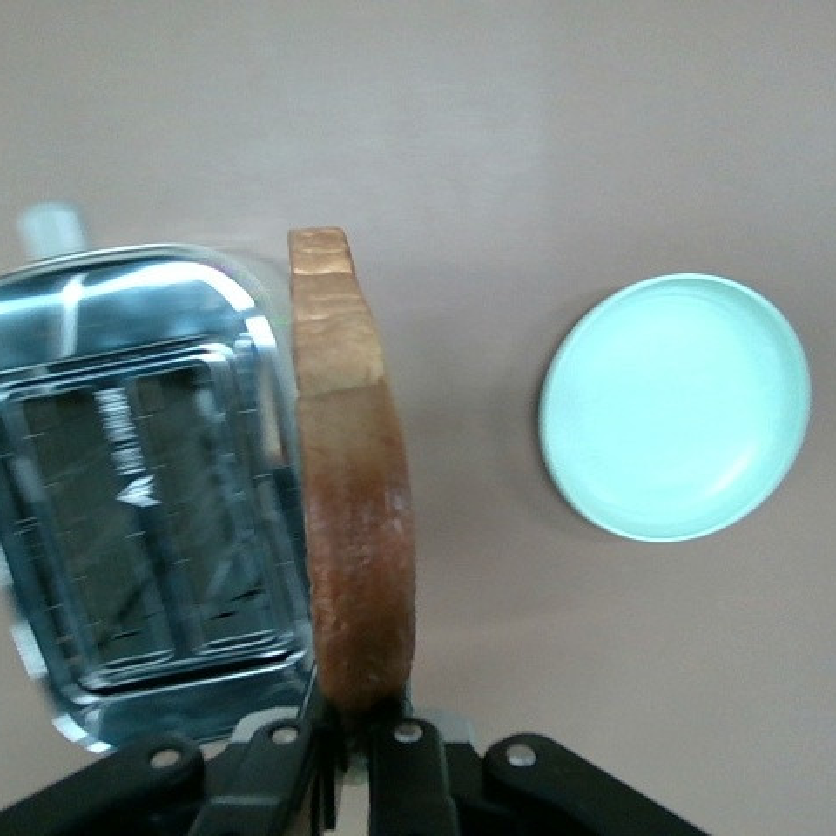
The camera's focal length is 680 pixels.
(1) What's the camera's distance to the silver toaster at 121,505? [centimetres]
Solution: 31.6 centimeters
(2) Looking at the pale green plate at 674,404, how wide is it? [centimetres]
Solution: 20.6 centimeters
